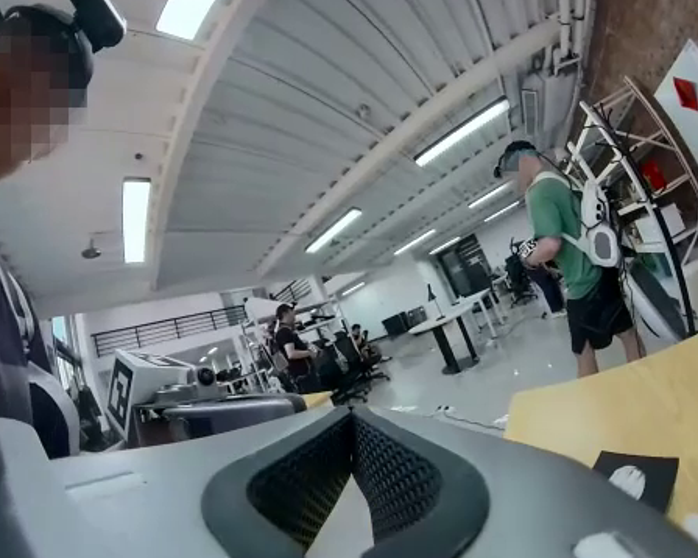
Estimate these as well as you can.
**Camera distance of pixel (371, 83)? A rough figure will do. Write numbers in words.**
one hundred sixty-nine centimetres

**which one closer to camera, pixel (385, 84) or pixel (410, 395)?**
pixel (385, 84)

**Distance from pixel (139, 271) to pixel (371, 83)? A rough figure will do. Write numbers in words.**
three hundred fifty centimetres

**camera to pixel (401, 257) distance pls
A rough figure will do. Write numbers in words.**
four hundred eighty-five centimetres

